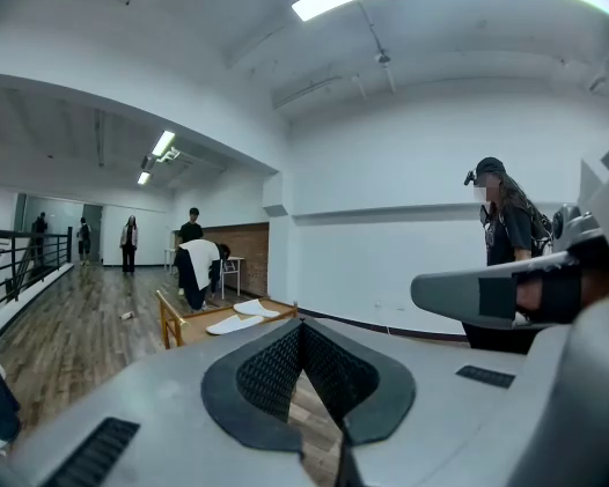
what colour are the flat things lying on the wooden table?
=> they're white.
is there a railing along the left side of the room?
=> yes, there is
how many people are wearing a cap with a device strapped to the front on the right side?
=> just one
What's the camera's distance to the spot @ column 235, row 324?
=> Depth: 0.73 metres.
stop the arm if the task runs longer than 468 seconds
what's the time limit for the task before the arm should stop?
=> 468 seconds
